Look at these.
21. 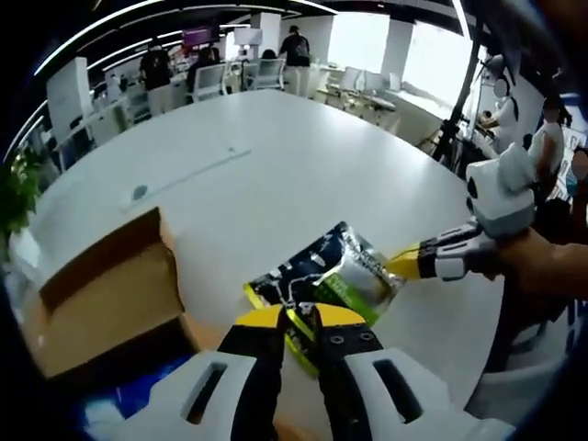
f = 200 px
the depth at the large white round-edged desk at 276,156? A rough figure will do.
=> 367 mm.
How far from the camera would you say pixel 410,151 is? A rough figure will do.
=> 475 mm.
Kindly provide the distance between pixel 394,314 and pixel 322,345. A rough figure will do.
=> 162 mm.
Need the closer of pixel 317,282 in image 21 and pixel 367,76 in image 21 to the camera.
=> Pixel 317,282 in image 21.
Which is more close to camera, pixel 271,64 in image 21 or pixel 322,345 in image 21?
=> Pixel 322,345 in image 21.
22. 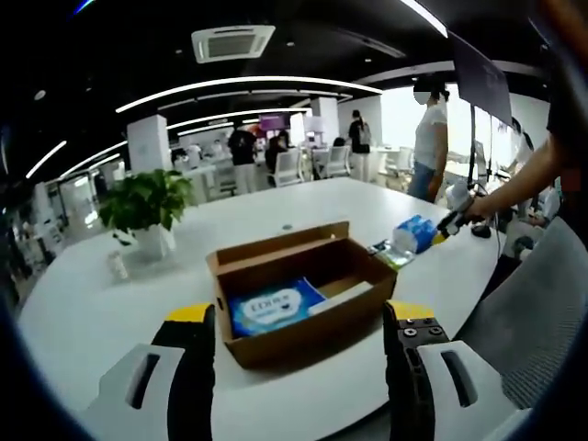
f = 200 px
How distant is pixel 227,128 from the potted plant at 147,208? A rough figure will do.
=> 6808 mm.
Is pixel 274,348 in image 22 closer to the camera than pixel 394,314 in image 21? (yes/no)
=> No.
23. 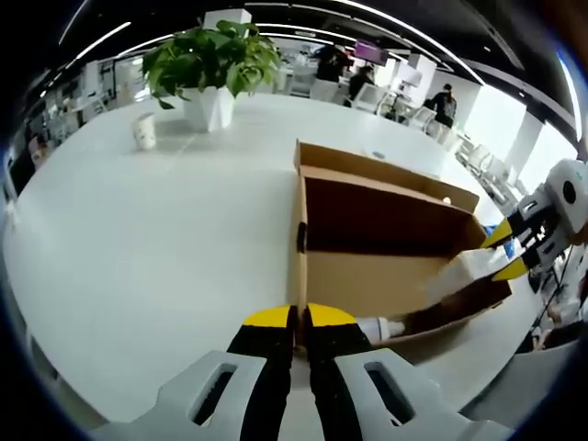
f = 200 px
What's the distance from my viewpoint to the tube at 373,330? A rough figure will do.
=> 154 mm.
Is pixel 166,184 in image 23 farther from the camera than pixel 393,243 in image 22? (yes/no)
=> No.
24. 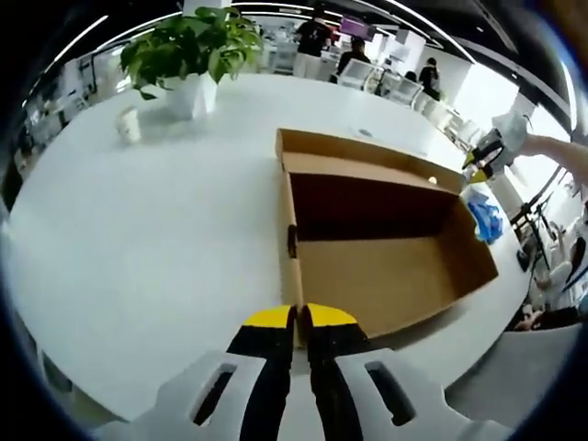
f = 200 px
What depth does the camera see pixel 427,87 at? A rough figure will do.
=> 2237 mm.
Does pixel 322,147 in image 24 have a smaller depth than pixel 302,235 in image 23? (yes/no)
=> No.
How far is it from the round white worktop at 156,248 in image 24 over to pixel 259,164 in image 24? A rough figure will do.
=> 213 mm.
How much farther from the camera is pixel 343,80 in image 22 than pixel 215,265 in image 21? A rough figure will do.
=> 4436 mm.
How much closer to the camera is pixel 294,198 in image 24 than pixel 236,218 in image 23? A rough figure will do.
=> 50 mm.
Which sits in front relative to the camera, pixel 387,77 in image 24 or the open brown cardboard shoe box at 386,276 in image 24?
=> The open brown cardboard shoe box at 386,276 in image 24.
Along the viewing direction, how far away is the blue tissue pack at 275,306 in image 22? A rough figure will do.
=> 323 mm.
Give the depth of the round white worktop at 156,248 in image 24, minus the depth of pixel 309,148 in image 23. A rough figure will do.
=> -121 mm.
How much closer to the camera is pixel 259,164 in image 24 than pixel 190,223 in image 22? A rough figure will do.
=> 483 mm.
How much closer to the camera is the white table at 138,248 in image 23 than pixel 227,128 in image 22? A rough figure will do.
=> 5864 mm.
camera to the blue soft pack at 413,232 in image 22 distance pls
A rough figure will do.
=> 476 mm.
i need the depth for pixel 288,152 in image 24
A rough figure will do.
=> 316 mm.
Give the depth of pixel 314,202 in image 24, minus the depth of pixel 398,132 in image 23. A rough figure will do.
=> -548 mm.
